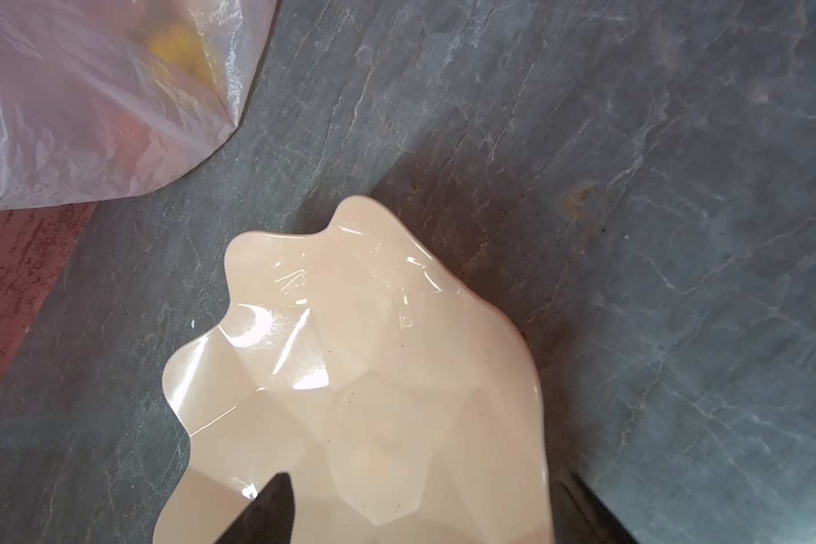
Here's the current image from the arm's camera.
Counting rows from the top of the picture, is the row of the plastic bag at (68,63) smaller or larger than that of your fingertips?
smaller
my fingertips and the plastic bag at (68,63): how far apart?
30.5 centimetres
